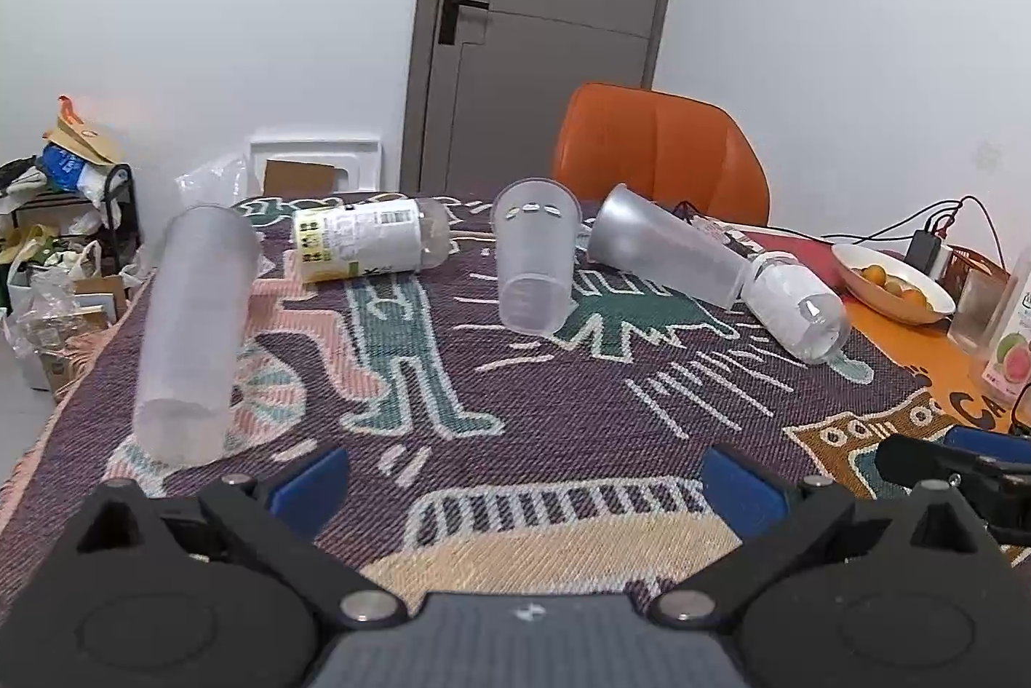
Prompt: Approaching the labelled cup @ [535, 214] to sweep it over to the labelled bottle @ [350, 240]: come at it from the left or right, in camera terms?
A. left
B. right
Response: B

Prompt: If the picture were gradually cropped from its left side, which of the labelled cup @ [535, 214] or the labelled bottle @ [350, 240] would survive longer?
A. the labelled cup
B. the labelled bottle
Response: A

